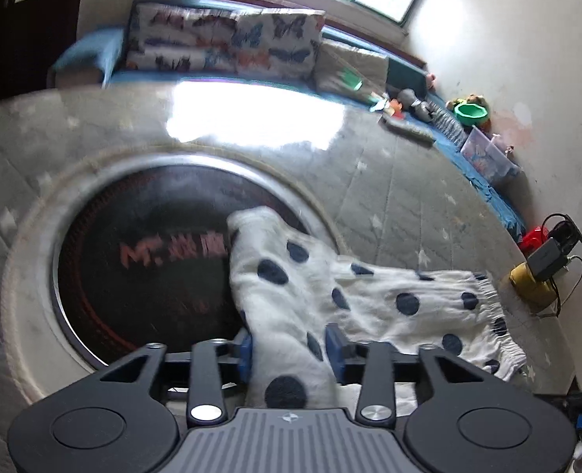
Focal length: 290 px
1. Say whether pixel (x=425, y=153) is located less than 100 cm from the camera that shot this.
yep
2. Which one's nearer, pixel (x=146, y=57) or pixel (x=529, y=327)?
pixel (x=529, y=327)
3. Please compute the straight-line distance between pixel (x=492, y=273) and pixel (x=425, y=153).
30.8 cm
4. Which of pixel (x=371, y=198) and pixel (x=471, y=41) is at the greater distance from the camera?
pixel (x=471, y=41)
